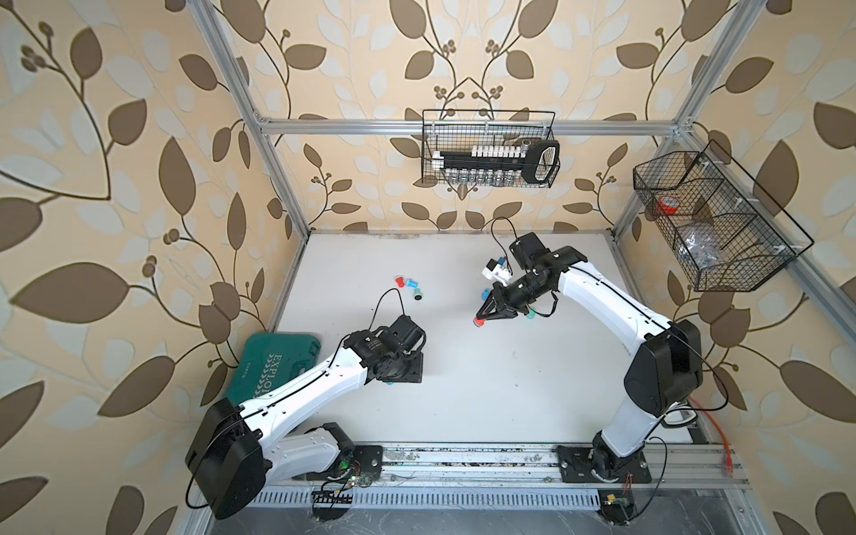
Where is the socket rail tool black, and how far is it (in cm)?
(535, 160), 84.6 cm
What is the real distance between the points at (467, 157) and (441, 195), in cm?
29.9
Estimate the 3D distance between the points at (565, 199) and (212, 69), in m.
1.066
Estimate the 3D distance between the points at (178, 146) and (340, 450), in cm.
70.7
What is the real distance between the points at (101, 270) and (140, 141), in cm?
24.1
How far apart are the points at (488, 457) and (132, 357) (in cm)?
74.4
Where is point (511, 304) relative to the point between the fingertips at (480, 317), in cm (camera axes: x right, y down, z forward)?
6.1, -4.1, -7.1
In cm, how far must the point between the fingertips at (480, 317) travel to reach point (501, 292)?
10.8
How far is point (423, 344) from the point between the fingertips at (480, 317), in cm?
18.8
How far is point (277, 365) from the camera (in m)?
0.854
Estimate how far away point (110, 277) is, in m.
0.552
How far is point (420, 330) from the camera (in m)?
0.652
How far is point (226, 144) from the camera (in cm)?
84.4
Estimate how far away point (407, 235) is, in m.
1.217
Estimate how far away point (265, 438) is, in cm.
41.6
